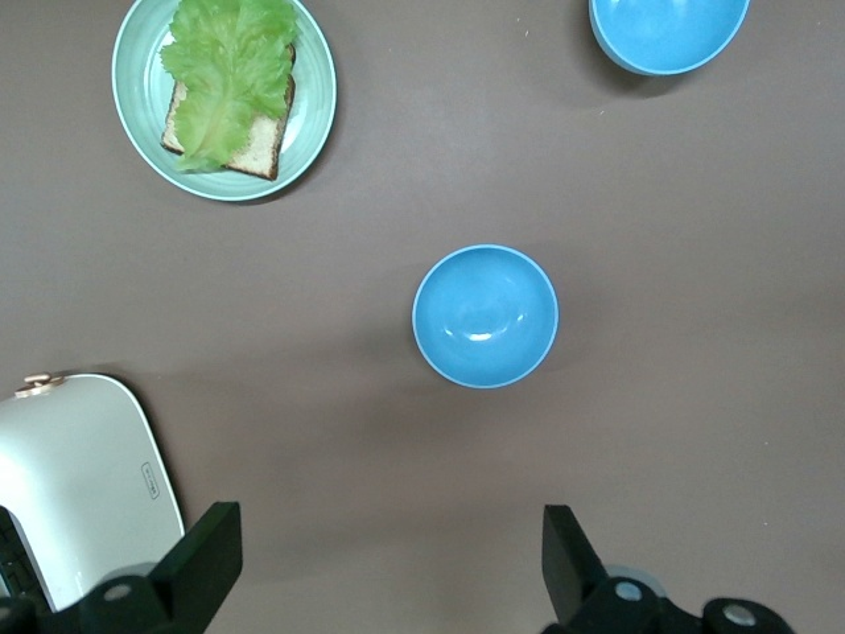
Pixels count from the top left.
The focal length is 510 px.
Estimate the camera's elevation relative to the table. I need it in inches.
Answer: 20 inches
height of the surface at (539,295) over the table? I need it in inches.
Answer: 1 inch
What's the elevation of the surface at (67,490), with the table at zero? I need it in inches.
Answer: 5 inches
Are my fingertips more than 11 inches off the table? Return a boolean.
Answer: true
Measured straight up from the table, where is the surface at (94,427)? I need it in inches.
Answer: 3 inches
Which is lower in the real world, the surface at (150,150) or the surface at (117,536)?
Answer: the surface at (150,150)
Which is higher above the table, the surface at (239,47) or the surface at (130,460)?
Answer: the surface at (130,460)
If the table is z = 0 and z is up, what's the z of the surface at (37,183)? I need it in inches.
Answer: 0 inches
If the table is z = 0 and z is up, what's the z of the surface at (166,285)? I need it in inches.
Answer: 0 inches
